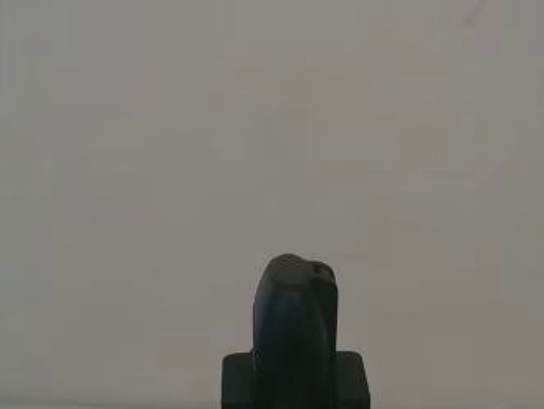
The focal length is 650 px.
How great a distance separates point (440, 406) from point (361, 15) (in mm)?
365

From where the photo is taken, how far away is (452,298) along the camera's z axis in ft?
1.901

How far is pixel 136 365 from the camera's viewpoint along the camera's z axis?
0.672 metres

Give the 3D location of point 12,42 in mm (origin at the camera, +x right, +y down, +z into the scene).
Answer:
(-239, -149, 601)

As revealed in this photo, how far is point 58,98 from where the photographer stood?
0.607m

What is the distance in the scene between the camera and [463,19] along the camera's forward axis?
20.56 inches

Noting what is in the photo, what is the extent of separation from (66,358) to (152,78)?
0.316 metres

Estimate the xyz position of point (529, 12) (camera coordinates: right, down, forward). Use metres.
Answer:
(0.200, -0.148, 0.511)

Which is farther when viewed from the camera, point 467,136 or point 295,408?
point 467,136

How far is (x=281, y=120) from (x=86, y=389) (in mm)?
368

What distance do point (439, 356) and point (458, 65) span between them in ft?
0.858

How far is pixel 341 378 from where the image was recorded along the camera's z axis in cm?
15.8

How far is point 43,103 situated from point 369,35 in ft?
1.000

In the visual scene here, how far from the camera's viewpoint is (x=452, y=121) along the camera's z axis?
54.0cm

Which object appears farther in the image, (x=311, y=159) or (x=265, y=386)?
(x=311, y=159)

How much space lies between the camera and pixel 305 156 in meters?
0.572

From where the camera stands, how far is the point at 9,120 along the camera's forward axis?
62.3cm

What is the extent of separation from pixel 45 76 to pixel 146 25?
111 millimetres

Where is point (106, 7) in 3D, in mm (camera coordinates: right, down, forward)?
(-145, -172, 576)

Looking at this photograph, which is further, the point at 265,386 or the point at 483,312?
the point at 483,312

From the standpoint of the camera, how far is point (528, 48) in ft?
1.696
